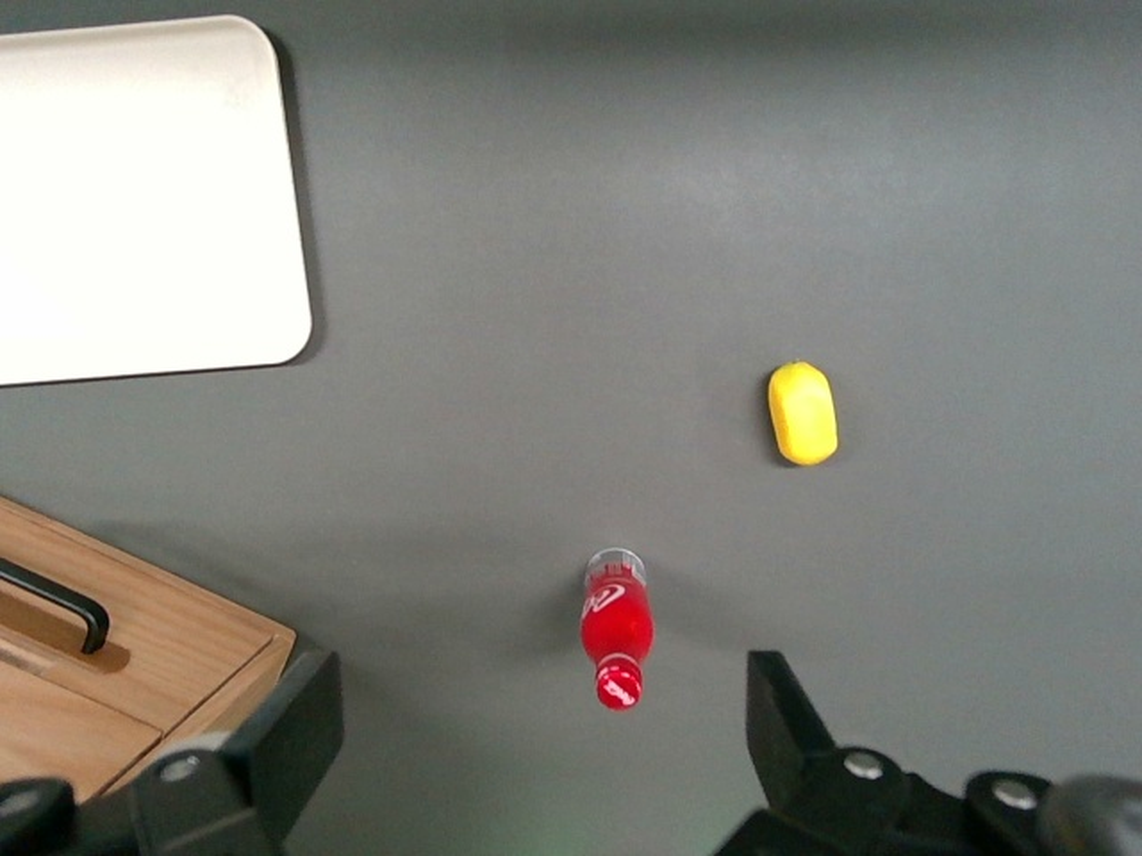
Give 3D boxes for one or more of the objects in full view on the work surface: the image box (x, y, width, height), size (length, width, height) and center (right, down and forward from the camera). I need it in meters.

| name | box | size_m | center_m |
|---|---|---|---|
| red bottle | [580, 547, 73, 163] | [0.047, 0.036, 0.191] | [0.032, 0.135, 0.503] |
| yellow object | [769, 362, 70, 103] | [0.078, 0.045, 0.044] | [0.183, -0.014, 0.550] |

